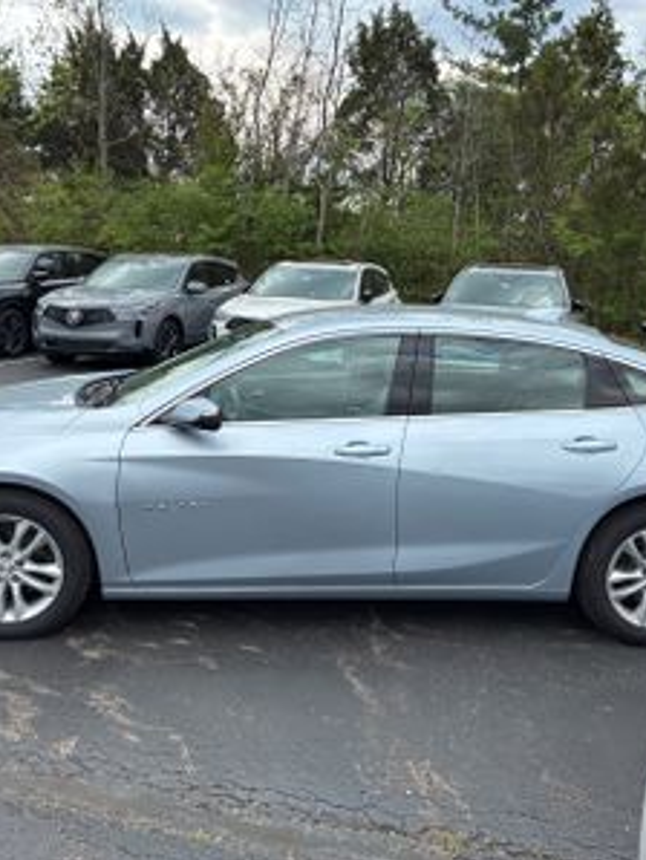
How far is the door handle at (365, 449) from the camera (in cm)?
362.2
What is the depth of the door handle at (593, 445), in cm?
369.0
